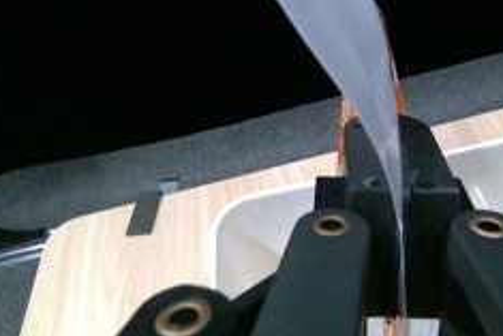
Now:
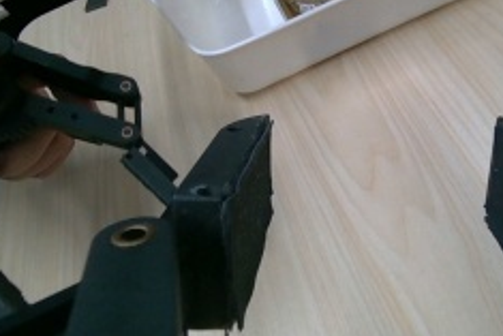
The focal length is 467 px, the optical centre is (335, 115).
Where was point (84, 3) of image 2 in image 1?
[126, 216]
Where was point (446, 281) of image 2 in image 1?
out of view
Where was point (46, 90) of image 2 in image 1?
out of view
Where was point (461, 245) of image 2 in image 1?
out of view
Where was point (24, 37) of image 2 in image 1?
[50, 245]
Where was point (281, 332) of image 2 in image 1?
out of view
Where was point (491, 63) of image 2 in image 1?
out of view
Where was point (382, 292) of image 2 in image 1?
out of view
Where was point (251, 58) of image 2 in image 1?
out of view
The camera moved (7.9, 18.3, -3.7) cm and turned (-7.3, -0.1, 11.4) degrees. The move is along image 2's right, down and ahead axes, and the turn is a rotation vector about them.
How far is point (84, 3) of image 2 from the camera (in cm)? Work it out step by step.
Match in image 1: (126, 216)
Lens distortion: small
Corrected for the turn = (126, 216) rotated by (7.3, 0.1, -11.4) degrees = (150, 193)
Disparity in y = 193 - 3 = 190 px
Pixels from centre = 193 - 115 = 78 px
Depth = (focal length * move down - pixels from centre * move ahead) / disparity = (467 * 18.3 - 78 * (-3.7)) / 190 = (8546.1 - (-288.6)) / 190 = 8834.7 / 190 = 46.5 cm
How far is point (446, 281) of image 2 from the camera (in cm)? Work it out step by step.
Match in image 1: out of view, so can't triangulate
Estimated depth ≈ 21.3 cm
